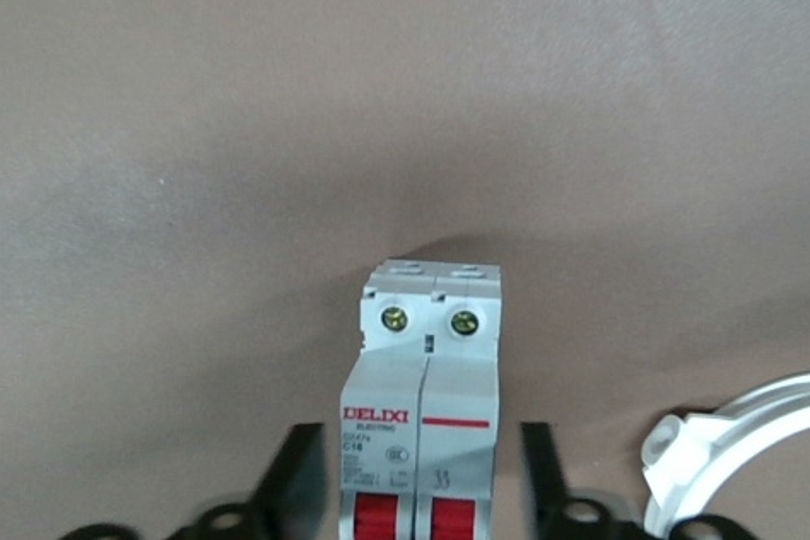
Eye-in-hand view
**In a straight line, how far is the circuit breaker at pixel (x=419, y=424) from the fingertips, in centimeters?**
1.8 centimeters.

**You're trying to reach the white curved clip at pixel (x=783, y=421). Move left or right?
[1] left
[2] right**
[2]

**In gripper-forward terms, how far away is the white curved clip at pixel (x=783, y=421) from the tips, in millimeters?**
27 millimeters.

